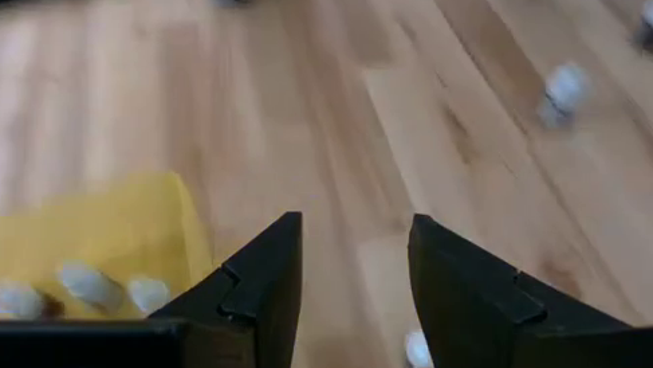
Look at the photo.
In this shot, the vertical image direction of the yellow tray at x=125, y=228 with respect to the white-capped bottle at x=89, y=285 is up.
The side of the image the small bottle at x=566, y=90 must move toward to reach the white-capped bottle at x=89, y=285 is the left.
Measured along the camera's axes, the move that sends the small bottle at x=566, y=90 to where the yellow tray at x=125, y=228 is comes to 297 mm left, 93 mm down and 2 mm forward.
